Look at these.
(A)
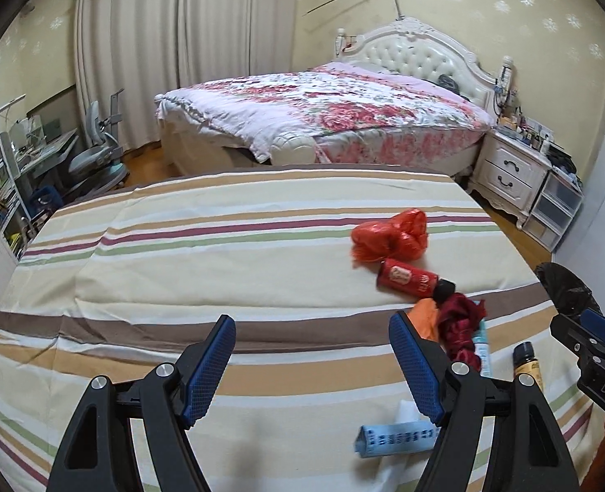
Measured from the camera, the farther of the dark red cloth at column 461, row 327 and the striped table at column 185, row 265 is the striped table.
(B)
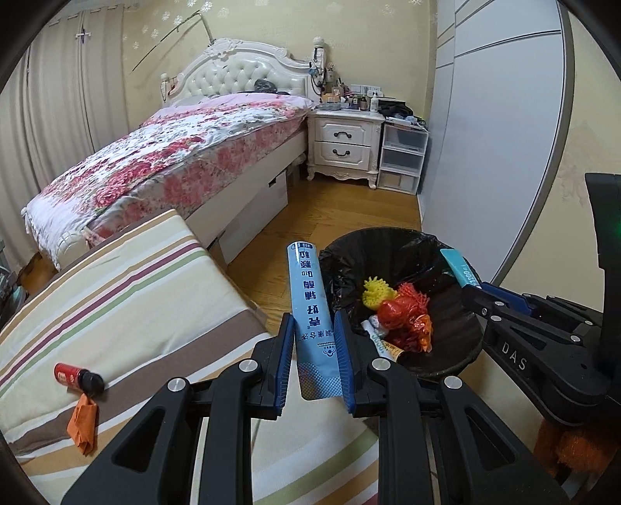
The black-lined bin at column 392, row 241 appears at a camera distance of 0.415 metres.
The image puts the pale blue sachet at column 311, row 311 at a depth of 0.123 metres.
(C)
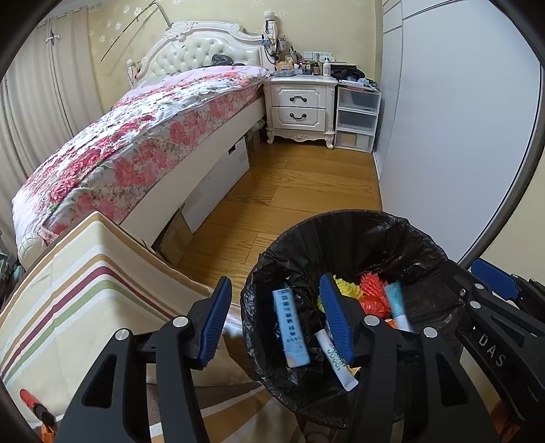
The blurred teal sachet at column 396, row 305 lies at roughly 0.261 metres from the camera.
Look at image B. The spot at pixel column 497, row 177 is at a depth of 0.438 metres.
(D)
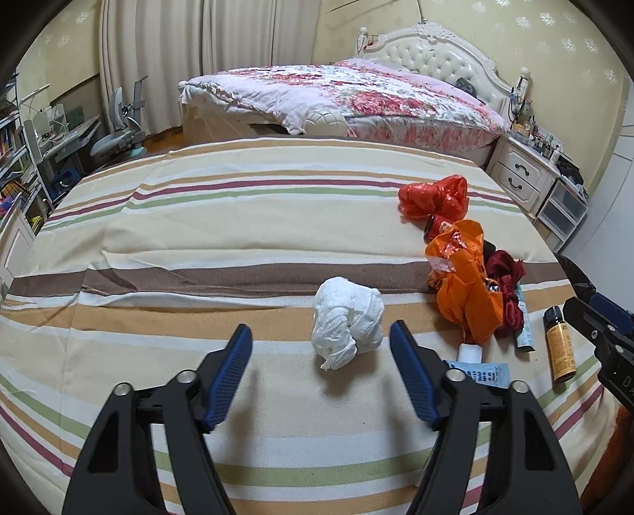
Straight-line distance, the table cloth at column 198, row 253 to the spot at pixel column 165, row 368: 0.095 metres.
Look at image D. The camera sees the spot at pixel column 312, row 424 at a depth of 0.110 metres.
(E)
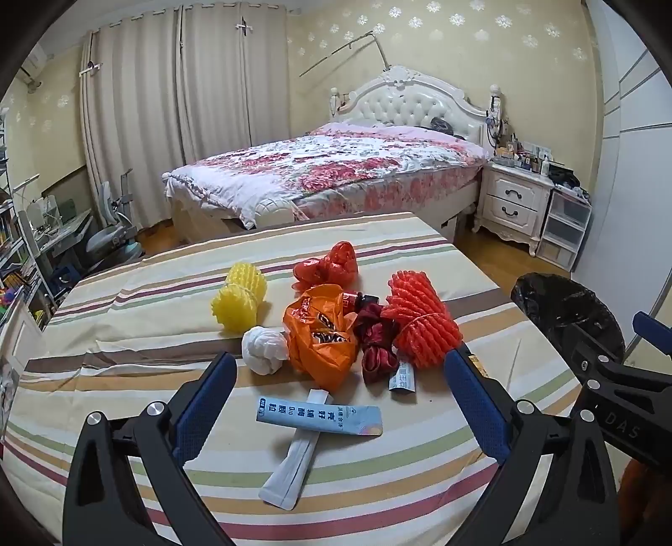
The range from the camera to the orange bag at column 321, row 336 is 0.201 metres.
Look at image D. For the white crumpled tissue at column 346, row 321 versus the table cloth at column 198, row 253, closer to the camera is the white crumpled tissue.
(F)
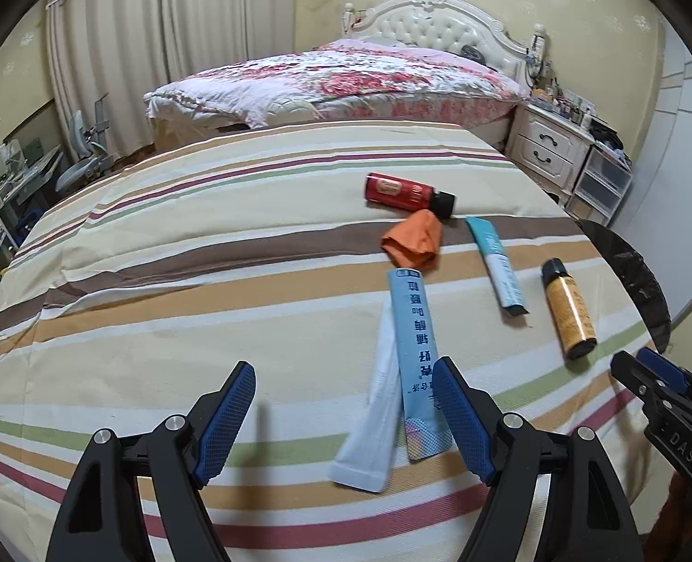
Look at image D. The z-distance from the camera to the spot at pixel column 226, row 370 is 0.080 metres.
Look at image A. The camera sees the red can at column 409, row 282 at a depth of 0.197 metres.
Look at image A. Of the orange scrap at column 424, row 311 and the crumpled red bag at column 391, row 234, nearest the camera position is the orange scrap.
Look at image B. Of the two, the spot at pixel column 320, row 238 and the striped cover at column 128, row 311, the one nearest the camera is the striped cover at column 128, row 311.
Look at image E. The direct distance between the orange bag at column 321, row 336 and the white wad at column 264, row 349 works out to 0.046 metres.
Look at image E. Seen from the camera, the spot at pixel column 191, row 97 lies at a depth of 1.827 metres.
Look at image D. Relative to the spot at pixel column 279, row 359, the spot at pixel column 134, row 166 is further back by 0.150 metres.
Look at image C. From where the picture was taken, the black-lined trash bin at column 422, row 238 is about 0.243 metres away.
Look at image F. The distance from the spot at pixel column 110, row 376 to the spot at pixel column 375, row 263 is 0.186 metres.
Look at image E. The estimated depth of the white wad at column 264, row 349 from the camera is 0.186 metres.
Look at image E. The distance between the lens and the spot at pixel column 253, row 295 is 0.249 metres.
